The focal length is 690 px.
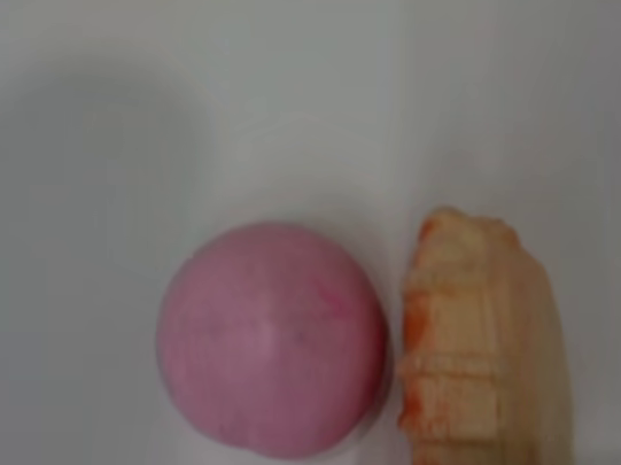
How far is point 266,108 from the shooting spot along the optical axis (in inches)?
8.99

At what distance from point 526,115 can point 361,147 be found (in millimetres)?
59

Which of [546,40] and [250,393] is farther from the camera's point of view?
[546,40]

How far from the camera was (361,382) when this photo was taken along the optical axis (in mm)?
183

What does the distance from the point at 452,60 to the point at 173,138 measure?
9.8 centimetres

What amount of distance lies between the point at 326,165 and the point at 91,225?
77 millimetres

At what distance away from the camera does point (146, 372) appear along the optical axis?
210mm

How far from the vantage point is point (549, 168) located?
23.7cm

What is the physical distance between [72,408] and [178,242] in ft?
0.19

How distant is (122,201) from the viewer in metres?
0.22

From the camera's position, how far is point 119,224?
21.7cm

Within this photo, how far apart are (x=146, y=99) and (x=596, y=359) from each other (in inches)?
6.63

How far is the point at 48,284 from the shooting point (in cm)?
21.1

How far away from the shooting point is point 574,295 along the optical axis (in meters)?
0.23

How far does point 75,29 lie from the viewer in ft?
0.74

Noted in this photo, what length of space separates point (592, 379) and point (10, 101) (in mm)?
205

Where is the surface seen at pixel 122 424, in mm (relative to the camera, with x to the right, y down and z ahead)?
(-56, 57, 207)

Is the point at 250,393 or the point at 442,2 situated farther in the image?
the point at 442,2

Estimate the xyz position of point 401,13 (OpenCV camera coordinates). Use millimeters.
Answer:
(31, -75, 239)

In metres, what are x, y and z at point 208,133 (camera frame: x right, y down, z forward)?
(-0.033, -0.032, 0.225)
